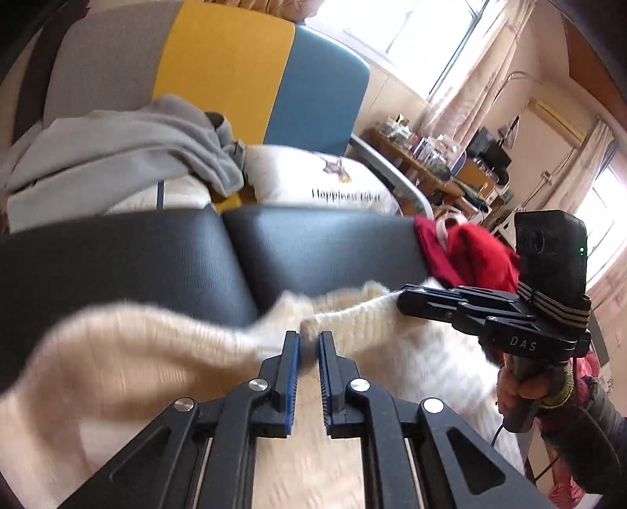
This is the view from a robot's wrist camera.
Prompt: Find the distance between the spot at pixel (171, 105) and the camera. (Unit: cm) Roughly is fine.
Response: ~42 centimetres.

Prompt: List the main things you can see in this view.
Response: There is a cream knitted fabric, a black padded seat, a striped backrest, a grey cloth, a white pillow, a red cloth, curtains, a cluttered desk and two black gripper devices, one held by a person.

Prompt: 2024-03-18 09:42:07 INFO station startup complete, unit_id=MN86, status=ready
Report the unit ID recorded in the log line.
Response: The unit ID is MN86.

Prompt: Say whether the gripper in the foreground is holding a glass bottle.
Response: No, there is no glass bottle in the gripper.

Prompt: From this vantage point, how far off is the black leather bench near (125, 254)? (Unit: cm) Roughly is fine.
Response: ~18 centimetres.

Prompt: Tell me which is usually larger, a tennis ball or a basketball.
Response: A basketball is larger than a tennis ball.

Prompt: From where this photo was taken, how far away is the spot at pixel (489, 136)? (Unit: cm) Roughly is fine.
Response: ~157 centimetres.

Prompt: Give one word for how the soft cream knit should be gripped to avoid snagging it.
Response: Gently

